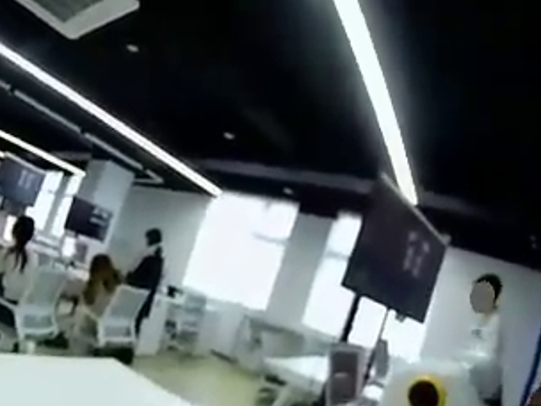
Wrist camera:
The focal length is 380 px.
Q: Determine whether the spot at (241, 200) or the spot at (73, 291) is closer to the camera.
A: spot at (73, 291)
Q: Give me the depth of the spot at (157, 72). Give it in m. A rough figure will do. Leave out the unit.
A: 3.3
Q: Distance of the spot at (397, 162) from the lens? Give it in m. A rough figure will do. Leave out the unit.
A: 3.0
